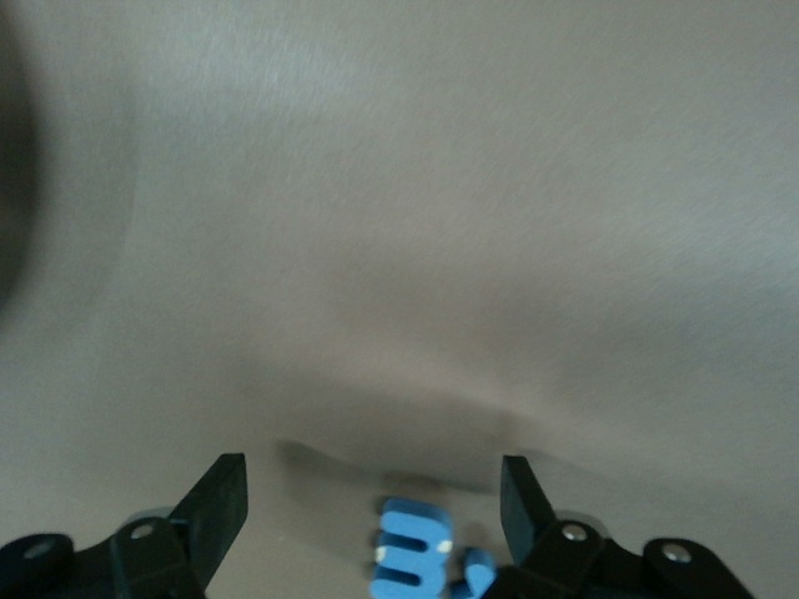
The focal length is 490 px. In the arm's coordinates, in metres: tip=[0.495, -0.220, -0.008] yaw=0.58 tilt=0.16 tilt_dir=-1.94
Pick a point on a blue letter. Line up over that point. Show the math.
Blue letter: pixel (411, 563)
Spot straight below the gripper: (373, 486)
Gap right in the image ≈ 0.013 m
Gap up in the image ≈ -0.023 m
Image right, in the arm's axes = (cos(yaw), sin(yaw)) = (cos(0.58), sin(0.58)) = (0.836, 0.548)
Image up, in the arm's axes = (-sin(yaw), cos(yaw)) = (-0.548, 0.836)
Move = gap right × image right + gap up × image up = 0.013 × (0.836, 0.548) + (-0.023) × (-0.548, 0.836) = (0.023, -0.012) m
New position = tip + move = (0.495, -0.220) + (0.023, -0.012) = (0.518, -0.232) m
Distance to move = √(0.023² + (-0.012)²) = 0.026 m
Lined up before moving (within 0.02 m)? 0.026 ≥ 0.02, so no
